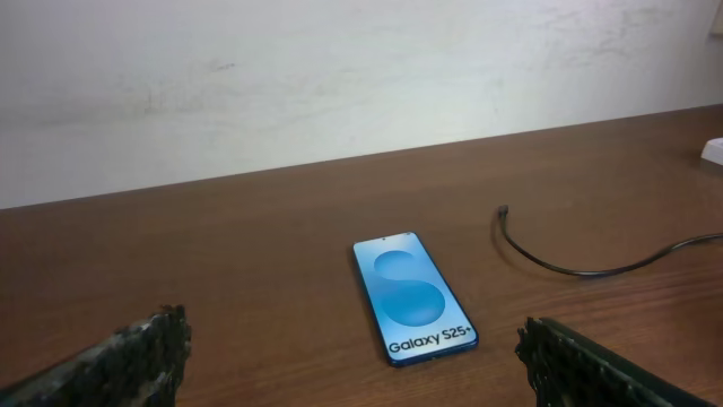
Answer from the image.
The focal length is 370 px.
Which is at a greater distance from the camera, the point at (24,118) or the point at (290,343)?
point at (24,118)
How much distance lies between the point at (340,46) and the point at (290,343), point to point, in cm? Digits only.
43.2
Looking at this photo, what's the depth of the point at (340,46), in cm? Digits only.
55.3
Looking at this photo, is the point at (60,86) farther from the camera than the point at (493,98)? (yes/no)
no
Estimate the distance between the camera and the point at (411,250). Use cm. Digits only.
39.4
is the point at (668,279) further away than 50 cm from cam
(yes/no)
no
